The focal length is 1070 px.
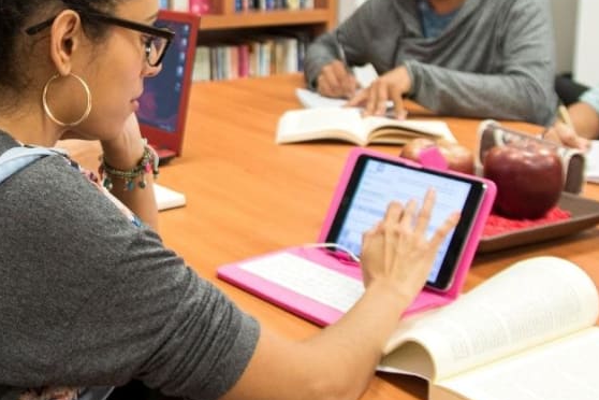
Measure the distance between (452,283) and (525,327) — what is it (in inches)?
7.2

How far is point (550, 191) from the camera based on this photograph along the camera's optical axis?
5.44 ft

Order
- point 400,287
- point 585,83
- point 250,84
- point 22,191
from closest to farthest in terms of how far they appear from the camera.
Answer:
point 22,191
point 400,287
point 250,84
point 585,83

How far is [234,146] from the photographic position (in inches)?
91.9

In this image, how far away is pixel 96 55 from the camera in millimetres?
1090

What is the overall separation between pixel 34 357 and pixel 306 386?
280 millimetres

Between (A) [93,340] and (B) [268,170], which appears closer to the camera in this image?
(A) [93,340]

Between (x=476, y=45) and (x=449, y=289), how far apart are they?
160 centimetres

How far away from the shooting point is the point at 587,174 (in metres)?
2.05

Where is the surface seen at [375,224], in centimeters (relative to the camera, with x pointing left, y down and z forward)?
(-10, 3, 151)

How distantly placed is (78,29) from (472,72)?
6.49ft

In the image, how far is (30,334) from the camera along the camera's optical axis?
963mm

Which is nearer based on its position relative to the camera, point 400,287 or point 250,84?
point 400,287

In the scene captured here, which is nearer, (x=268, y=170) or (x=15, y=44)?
(x=15, y=44)

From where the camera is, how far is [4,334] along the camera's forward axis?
0.96 meters

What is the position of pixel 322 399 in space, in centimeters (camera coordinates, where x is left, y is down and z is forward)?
(-2, 20, 110)

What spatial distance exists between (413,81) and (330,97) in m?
0.30

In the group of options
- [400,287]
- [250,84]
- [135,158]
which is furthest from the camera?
[250,84]

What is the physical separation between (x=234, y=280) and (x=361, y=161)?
0.86 ft

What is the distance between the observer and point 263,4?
4.24m

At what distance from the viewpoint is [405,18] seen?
3.07 metres

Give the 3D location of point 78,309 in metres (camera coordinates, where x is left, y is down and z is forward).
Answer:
(0.20, 0.10, 0.97)

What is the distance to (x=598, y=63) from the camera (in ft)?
13.8
